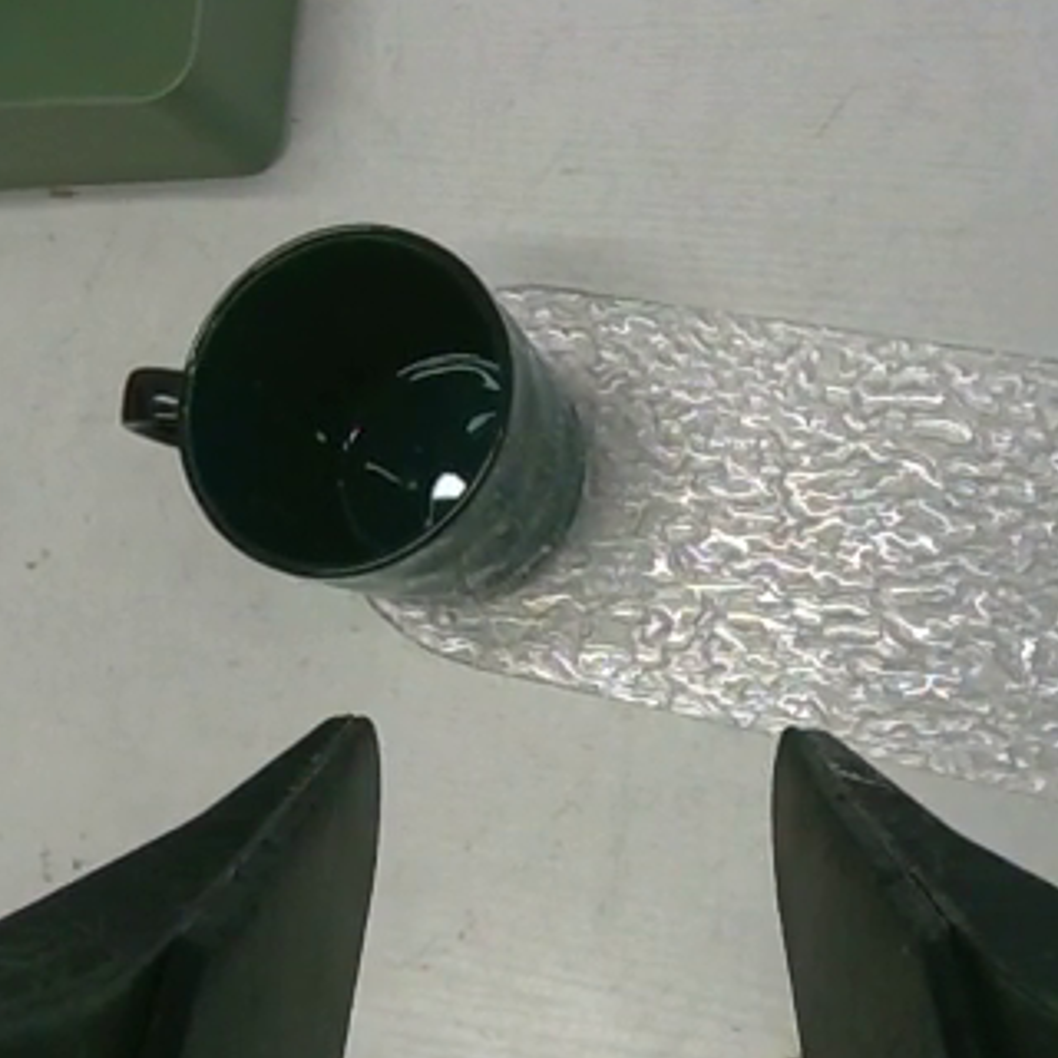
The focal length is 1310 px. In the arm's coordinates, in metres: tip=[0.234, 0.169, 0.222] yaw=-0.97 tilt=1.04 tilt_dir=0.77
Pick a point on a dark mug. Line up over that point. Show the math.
Dark mug: at (371, 428)
Spot straight below the gripper: (800, 769)
Offset right in the picture ≈ -0.126 m
Offset up in the picture ≈ 0.102 m
Picture right, in the arm's axes = (cos(yaw), sin(yaw)) = (cos(-0.97), sin(-0.97)) = (0.565, -0.825)
Picture up, in the arm's axes = (-sin(yaw), cos(yaw)) = (0.825, 0.565)
Move = offset right × picture right + offset up × picture up = -0.126 × (0.565, -0.825) + 0.102 × (0.825, 0.565) = (0.013, 0.162) m
Goal = tip + move = (0.234, 0.169) + (0.013, 0.162) = (0.247, 0.331) m
Distance to move = √(0.013² + 0.162²) = 0.163 m
Lined up before the move (within 0.02 m)? 0.163 ≥ 0.02, so no
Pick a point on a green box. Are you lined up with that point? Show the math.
Green box: at (107, 44)
Spot straight below the gripper: (800, 769)
Offset right in the picture ≈ -0.237 m
Offset up in the picture ≈ 0.251 m
Picture right, in the arm's axes = (cos(yaw), sin(yaw)) = (cos(-0.97), sin(-0.97)) = (0.565, -0.825)
Picture up, in the arm's axes = (-sin(yaw), cos(yaw)) = (0.825, 0.565)
Move = offset right × picture right + offset up × picture up = -0.237 × (0.565, -0.825) + 0.251 × (0.825, 0.565) = (0.073, 0.337) m
Goal = tip + move = (0.234, 0.169) + (0.073, 0.337) = (0.307, 0.506) m
Distance to move = √(0.073² + 0.337²) = 0.345 m
Lined up (within 0.02 m)? 0.345 ≥ 0.02, so no
